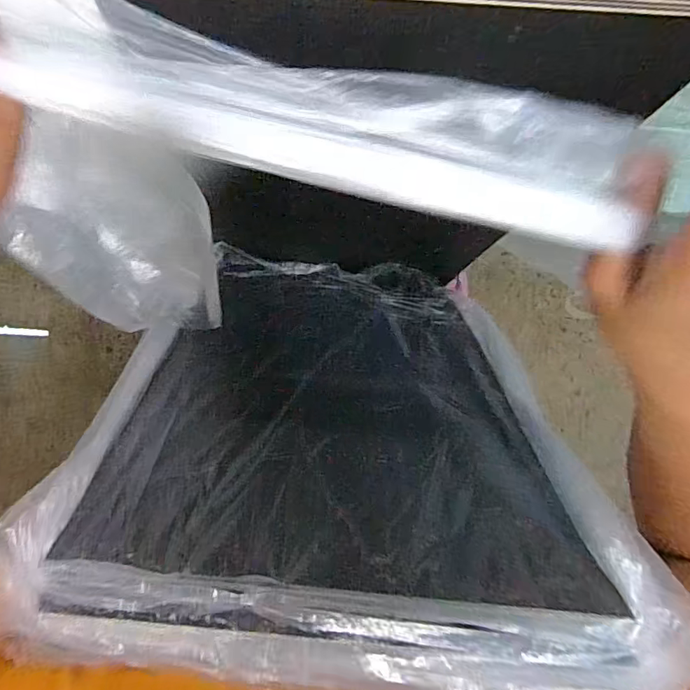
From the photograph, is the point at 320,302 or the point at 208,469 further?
the point at 320,302

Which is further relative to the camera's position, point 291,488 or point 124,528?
point 291,488

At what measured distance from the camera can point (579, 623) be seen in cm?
22.0

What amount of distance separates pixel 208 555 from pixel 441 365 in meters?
0.224

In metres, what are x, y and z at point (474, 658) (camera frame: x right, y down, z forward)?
(0.051, 0.126, 0.213)

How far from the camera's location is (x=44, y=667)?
19.9 cm

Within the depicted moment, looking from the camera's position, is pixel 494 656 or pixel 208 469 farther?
pixel 208 469

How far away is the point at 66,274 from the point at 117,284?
0.035m

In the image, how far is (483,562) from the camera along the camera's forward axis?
23.9 cm

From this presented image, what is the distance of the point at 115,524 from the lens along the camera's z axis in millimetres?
228

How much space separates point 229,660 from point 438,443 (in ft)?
0.519

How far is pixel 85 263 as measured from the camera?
0.292 metres

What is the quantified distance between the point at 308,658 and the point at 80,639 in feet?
0.312

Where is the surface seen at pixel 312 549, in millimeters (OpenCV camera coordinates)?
(-16, 94, 231)

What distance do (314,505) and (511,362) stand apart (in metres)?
0.213

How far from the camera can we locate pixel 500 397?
1.138 ft

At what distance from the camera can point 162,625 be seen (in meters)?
0.207

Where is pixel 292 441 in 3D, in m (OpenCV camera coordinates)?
(-0.033, 0.056, 0.289)

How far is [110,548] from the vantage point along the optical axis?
0.218 meters

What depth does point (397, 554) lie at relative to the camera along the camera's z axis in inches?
9.27

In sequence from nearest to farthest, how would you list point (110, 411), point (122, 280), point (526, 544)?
1. point (526, 544)
2. point (110, 411)
3. point (122, 280)

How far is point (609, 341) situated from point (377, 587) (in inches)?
6.06

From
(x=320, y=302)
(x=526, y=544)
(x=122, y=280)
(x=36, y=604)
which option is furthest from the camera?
(x=320, y=302)
